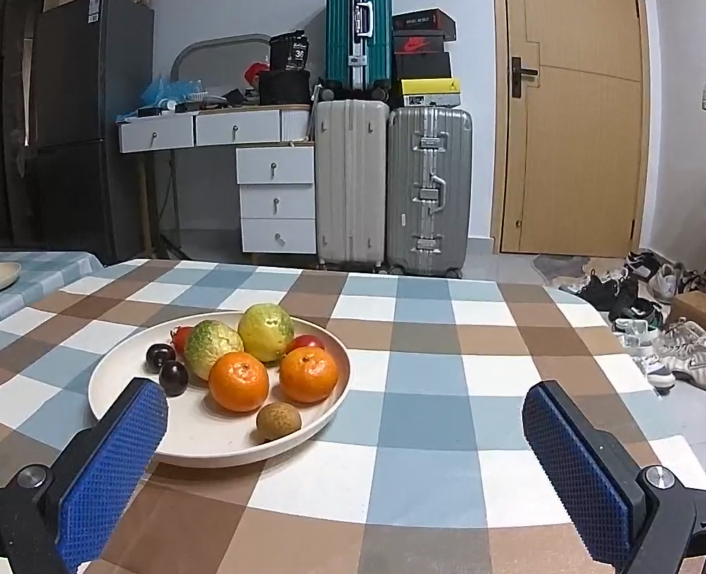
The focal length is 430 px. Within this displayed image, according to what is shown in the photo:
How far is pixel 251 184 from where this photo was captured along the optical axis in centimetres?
180.6

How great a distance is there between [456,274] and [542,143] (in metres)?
0.93

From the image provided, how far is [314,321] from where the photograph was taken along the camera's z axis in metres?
0.44

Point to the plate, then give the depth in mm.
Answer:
(212, 440), 258 mm

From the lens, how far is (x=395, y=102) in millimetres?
1740

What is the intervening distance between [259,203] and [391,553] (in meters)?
1.78

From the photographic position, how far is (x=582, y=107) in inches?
76.91

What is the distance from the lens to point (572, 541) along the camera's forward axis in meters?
0.18

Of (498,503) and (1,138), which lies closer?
(498,503)

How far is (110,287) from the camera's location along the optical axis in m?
0.52

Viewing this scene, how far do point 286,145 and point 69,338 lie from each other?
1.52 metres

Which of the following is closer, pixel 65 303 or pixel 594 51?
pixel 65 303

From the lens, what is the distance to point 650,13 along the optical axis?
1664 millimetres

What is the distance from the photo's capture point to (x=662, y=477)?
63 millimetres

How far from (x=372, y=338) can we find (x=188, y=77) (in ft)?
7.43

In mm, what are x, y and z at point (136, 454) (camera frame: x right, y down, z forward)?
(-51, 40, 88)

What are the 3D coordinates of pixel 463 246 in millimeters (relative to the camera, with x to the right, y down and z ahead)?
(474, -172, 1809)
